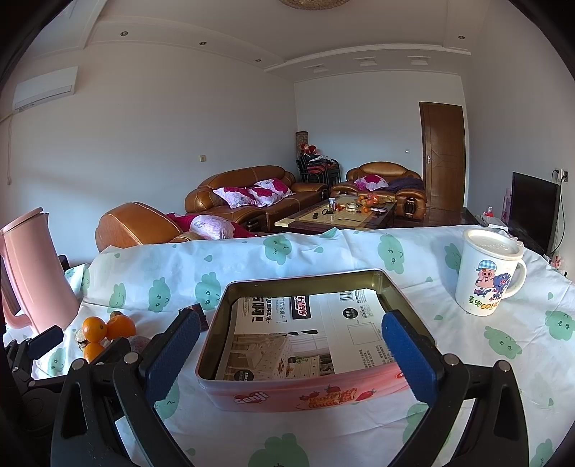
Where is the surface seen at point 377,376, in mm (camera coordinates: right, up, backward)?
(64, -94, -132)

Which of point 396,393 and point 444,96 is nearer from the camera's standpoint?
point 396,393

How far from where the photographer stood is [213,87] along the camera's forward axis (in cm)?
240.8

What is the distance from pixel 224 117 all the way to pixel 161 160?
3.917ft

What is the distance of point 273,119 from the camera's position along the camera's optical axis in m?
3.632

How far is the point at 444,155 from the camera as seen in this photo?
3108 millimetres

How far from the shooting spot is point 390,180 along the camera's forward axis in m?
3.386

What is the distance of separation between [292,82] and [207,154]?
9.568 feet

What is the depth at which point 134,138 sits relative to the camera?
5.635 ft

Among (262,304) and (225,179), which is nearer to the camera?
(262,304)

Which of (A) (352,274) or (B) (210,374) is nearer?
(B) (210,374)

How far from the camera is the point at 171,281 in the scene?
0.317m

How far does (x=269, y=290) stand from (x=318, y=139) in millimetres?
4576

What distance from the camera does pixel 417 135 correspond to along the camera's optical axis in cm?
323.2

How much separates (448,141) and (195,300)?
4.565m

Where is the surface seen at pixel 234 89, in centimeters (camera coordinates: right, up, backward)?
(-87.1, 245.2, -271.7)

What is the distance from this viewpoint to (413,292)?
0.278 meters

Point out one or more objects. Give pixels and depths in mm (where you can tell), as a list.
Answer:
- cartoon mug (489, 273)
- printed paper sheet (323, 331): 236 mm
